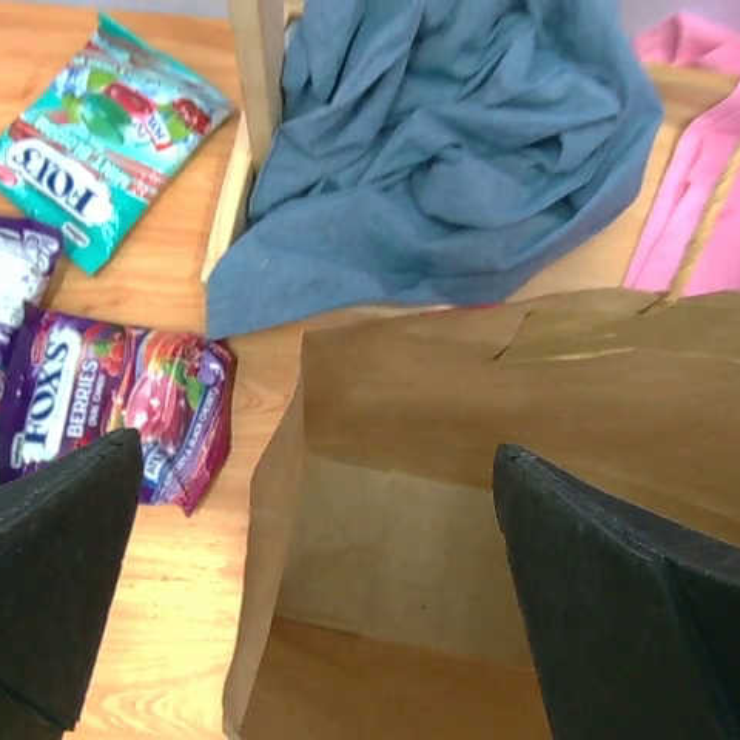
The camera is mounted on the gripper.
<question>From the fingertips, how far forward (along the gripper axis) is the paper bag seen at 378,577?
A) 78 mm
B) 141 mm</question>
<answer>A)</answer>
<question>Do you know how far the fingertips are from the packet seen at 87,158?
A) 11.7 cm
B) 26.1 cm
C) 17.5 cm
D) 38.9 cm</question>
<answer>D)</answer>
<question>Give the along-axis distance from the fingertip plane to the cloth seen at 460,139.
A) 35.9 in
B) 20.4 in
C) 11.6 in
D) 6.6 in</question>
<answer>C)</answer>
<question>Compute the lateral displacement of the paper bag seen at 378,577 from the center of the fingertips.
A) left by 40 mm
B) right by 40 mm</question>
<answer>B)</answer>
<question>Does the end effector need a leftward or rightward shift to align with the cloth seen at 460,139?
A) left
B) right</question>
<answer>B)</answer>
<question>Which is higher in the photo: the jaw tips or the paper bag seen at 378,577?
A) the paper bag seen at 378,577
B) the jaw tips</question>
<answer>B)</answer>
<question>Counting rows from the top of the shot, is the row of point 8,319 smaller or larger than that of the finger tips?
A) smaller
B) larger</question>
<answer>A)</answer>
